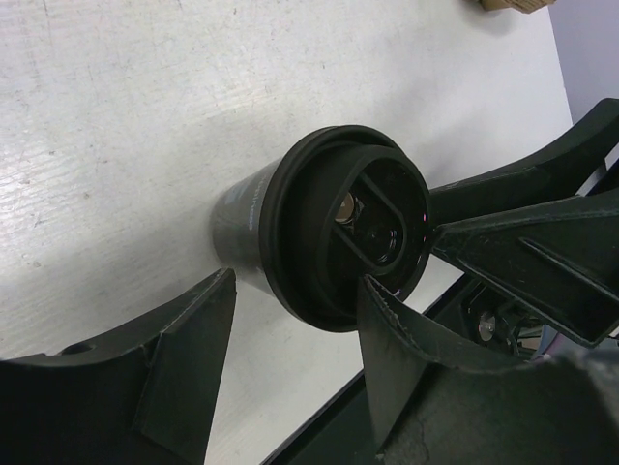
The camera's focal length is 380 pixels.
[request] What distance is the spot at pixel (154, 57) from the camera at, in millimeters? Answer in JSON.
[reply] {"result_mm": 211}
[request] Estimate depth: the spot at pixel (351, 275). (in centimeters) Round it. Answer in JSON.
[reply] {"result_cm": 16}
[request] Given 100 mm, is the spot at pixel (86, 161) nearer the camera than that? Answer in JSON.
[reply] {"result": false}
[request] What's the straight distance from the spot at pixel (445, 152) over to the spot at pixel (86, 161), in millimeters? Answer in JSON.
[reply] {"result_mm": 299}
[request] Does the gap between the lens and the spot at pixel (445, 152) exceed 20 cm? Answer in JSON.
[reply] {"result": true}
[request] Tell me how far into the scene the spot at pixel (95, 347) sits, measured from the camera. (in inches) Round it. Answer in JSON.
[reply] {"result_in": 3}
